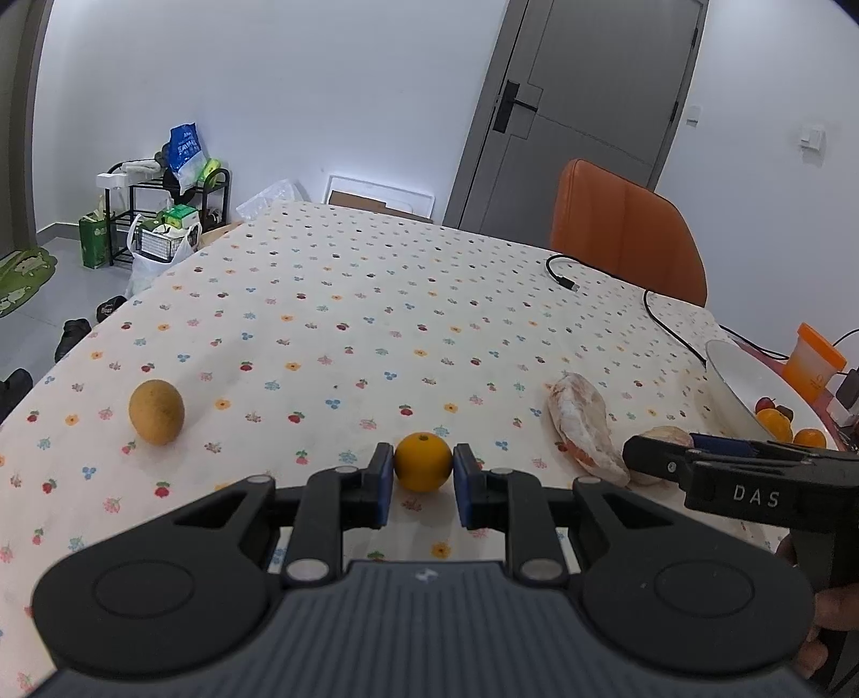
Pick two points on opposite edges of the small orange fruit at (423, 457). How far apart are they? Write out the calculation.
Physical span: about 2.4 cm
Edge pixels: (423, 432), (423, 492)
Apparent span = 492 - 432 = 60 px
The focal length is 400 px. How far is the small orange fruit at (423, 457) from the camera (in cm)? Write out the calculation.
Depth = focal length * physical span / apparent span = 400 * 2.4 / 60 = 16.0 cm
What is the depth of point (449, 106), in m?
1.42
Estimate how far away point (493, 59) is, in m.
1.29
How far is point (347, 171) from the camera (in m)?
1.58
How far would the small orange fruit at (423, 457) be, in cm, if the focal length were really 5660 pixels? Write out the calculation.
Depth = focal length * physical span / apparent span = 5660 * 2.4 / 60 = 226.4 cm
